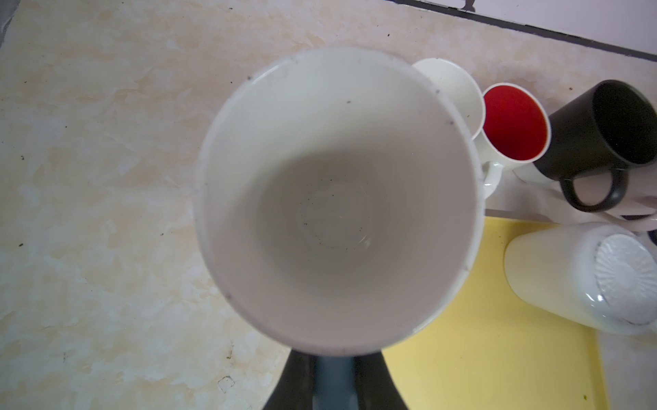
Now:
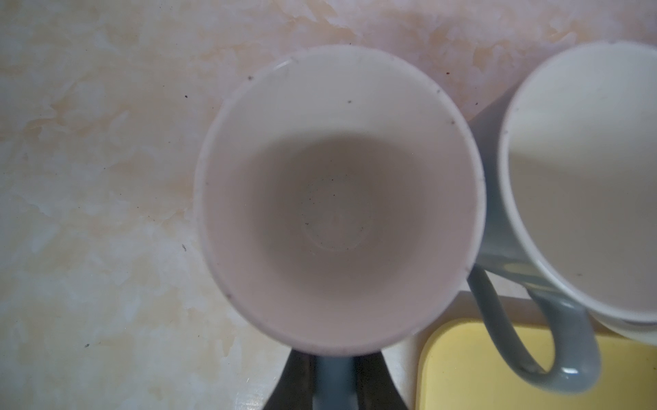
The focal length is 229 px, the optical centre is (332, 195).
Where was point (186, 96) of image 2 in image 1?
[231, 82]
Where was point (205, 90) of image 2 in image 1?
[243, 80]
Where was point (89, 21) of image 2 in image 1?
[163, 32]
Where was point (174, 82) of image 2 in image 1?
[222, 73]
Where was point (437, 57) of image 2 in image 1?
hidden
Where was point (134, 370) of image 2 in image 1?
[197, 249]
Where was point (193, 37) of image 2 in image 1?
[235, 48]
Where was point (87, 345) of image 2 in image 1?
[162, 235]
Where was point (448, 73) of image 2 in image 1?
hidden
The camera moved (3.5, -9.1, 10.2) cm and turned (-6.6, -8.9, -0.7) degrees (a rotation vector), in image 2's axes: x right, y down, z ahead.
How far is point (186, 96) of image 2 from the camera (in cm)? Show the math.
Match in image 1: (231, 82)
Lens distortion: small, but non-square pixels can throw off triangulation
Estimated depth ≈ 18.0 cm
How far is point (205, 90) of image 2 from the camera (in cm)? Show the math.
Match in image 1: (243, 80)
Lens distortion: small, but non-square pixels can throw off triangulation
Estimated depth ≈ 18.1 cm
